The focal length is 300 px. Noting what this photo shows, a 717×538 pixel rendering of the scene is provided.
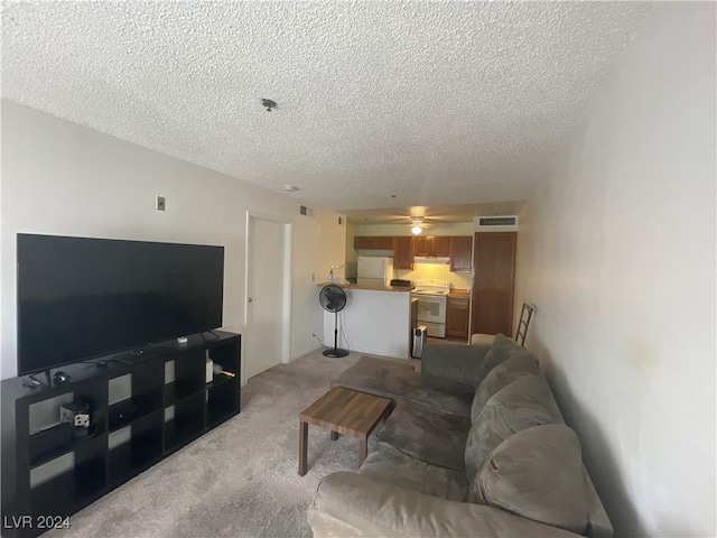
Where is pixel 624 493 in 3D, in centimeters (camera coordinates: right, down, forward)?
(92, 78, 106)

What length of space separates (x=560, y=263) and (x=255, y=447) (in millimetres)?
2592

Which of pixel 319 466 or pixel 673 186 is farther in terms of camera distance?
pixel 319 466

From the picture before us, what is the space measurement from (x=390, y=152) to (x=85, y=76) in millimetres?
1785

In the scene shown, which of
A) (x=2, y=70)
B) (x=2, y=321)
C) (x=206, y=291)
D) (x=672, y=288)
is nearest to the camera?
(x=672, y=288)

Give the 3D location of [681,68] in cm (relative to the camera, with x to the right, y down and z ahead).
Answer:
(87, -54, 82)

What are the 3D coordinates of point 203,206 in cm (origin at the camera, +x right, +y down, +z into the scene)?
(-146, -59, 287)

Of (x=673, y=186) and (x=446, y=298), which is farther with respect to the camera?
(x=446, y=298)

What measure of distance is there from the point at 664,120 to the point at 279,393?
3431 mm

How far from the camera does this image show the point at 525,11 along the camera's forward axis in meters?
1.00

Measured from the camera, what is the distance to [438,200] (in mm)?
3975

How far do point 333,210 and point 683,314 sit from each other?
453 centimetres

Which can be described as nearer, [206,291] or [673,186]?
[673,186]

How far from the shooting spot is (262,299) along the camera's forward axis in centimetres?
387

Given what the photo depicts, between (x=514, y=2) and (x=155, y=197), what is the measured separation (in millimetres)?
2623

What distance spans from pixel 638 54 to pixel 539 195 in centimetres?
224

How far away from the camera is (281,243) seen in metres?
4.17

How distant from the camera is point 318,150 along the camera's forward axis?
2.34 m

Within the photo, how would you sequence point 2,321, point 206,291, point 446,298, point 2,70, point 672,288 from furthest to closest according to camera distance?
1. point 446,298
2. point 206,291
3. point 2,321
4. point 2,70
5. point 672,288

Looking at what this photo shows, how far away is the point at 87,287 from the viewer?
180cm

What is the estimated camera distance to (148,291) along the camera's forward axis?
6.93ft

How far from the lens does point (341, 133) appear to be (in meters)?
2.02

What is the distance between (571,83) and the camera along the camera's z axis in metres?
1.40
